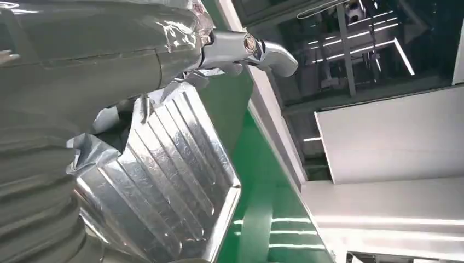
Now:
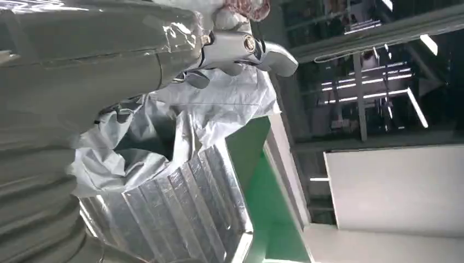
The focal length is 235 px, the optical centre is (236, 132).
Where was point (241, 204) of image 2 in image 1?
[224, 159]
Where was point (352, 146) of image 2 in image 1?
[342, 102]
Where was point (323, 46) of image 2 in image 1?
[305, 1]
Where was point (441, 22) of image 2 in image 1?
out of view
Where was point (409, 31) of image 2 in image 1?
out of view
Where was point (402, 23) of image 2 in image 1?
out of view
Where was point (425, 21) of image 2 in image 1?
out of view
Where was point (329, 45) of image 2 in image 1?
out of view
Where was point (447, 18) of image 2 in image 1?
out of view
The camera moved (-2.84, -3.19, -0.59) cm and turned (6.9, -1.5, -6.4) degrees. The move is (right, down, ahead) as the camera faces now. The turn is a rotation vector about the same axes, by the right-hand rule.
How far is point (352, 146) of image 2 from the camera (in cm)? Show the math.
In image 1: (342, 102)
Lens distortion: small
Without the rotation = (342, 102) rotated by (-6.9, 1.5, 6.4) degrees = (350, 143)
Disparity in y = 143 - 146 = -3 px, too small to triangulate
Depth ≈ 297.7 cm
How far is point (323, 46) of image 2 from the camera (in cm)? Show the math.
In image 1: (305, 1)
Lens distortion: small
Without the rotation = (305, 1) rotated by (-6.9, 1.5, 6.4) degrees = (320, 43)
Disparity in x = 320 - 323 = -3 px, too small to triangulate
Depth ≈ 237.0 cm
